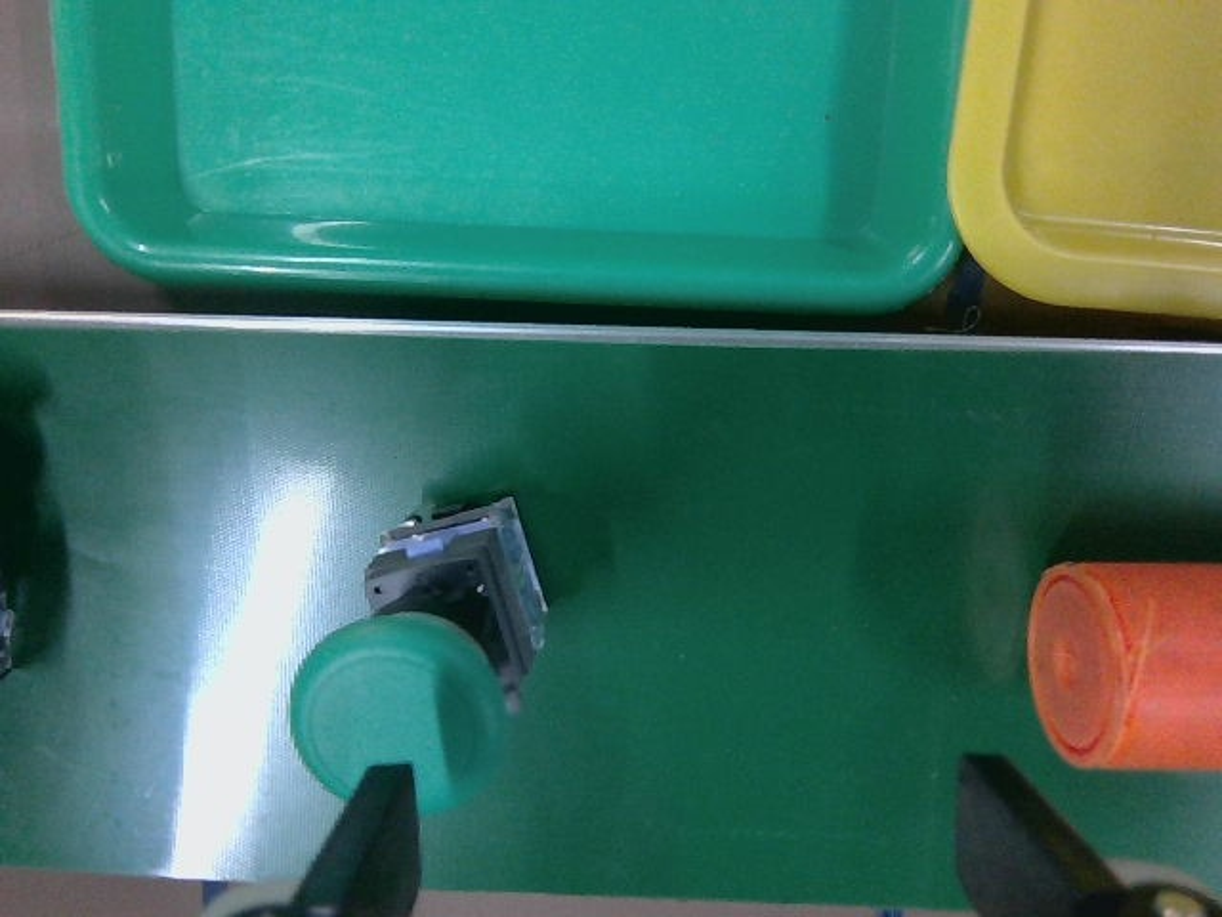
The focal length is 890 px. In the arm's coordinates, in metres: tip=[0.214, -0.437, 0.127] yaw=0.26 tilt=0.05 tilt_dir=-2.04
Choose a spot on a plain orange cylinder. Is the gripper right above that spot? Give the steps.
Plain orange cylinder: at (1121, 635)
Spot straight below the gripper: (671, 650)
Offset right in the image ≈ 0.092 m
Offset up in the image ≈ 0.015 m
Image right, in the arm's axes = (cos(yaw), sin(yaw)) = (cos(0.26), sin(0.26)) = (0.966, 0.257)
Image up, in the arm's axes = (-sin(yaw), cos(yaw)) = (-0.257, 0.966)
Move = offset right × image right + offset up × image up = 0.092 × (0.966, 0.257) + 0.015 × (-0.257, 0.966) = (0.085, 0.038) m
Target = tip + move = (0.214, -0.437) + (0.085, 0.038) = (0.299, -0.399) m
Distance to move = √(0.085² + 0.038²) = 0.093 m
Lined up (within 0.02 m)? 0.093 ≥ 0.02, so no
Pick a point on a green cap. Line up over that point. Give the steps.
Green cap: at (396, 688)
Spot straight below the gripper: (671, 650)
Offset right in the image ≈ -0.048 m
Offset up in the image ≈ 0.021 m (as if seen from straight overhead; perspective puts the point's pixel below the landing spot)
Image right, in the arm's axes = (cos(yaw), sin(yaw)) = (cos(0.26), sin(0.26)) = (0.966, 0.257)
Image up, in the arm's axes = (-sin(yaw), cos(yaw)) = (-0.257, 0.966)
Move = offset right × image right + offset up × image up = -0.048 × (0.966, 0.257) + 0.021 × (-0.257, 0.966) = (-0.052, 0.008) m
Target = tip + move = (0.214, -0.437) + (-0.052, 0.008) = (0.162, -0.429) m
Distance to move = √((-0.052)² + 0.008²) = 0.053 m
Lined up already (within 0.02 m)? 0.053 ≥ 0.02, so no
